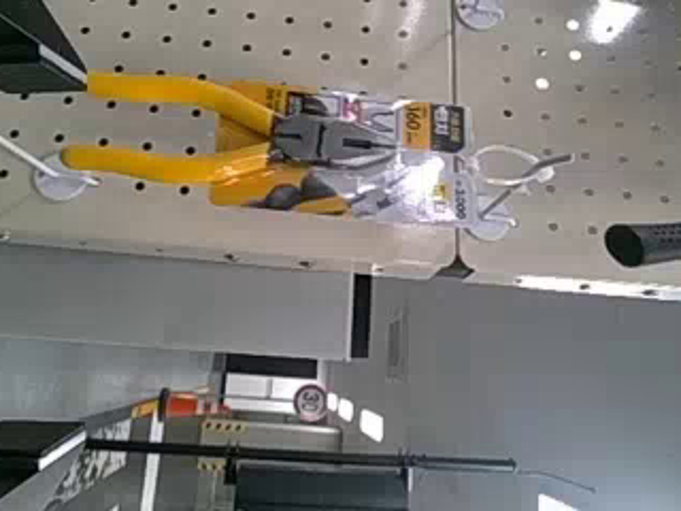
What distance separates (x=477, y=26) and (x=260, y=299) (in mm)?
269

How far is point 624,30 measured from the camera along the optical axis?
387mm

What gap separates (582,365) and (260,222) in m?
2.434

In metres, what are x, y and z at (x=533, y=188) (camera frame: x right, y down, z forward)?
(0.136, -0.048, 0.336)

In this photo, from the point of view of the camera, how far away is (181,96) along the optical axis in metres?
0.220

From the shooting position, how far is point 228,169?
21.5 centimetres

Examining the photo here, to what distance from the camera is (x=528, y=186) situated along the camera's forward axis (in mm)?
336

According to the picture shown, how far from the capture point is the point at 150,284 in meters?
0.308

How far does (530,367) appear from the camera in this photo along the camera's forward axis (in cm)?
229.5

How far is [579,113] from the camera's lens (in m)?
0.359

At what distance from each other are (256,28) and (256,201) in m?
0.185

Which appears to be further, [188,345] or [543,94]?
[543,94]

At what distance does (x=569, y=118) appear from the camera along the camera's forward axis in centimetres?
35.7

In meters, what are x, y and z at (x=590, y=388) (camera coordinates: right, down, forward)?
(1.206, 0.647, 2.297)

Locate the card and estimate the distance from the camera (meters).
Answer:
(390,188), 0.234 meters

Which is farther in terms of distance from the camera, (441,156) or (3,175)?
(3,175)

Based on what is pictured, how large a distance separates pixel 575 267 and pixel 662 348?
2.561 m

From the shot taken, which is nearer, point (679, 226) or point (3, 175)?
point (679, 226)

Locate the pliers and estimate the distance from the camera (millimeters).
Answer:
[186, 92], 219 millimeters
